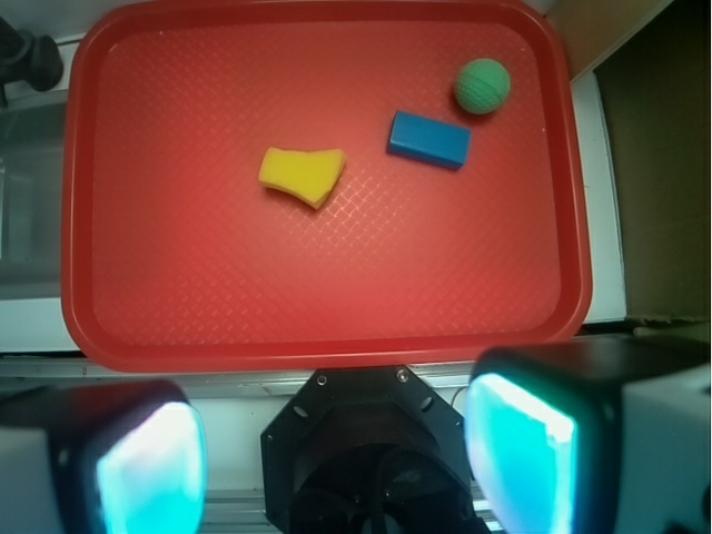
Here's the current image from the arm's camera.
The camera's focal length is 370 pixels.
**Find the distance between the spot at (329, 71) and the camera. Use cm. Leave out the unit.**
29.5

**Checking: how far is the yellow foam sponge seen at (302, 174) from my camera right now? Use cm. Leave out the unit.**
27.0

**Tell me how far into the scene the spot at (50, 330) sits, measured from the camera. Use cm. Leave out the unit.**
28.0

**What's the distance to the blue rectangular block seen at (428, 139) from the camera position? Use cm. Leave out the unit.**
28.1

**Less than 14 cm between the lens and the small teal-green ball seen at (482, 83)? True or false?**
False.

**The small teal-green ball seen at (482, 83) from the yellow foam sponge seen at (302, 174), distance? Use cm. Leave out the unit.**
15.2

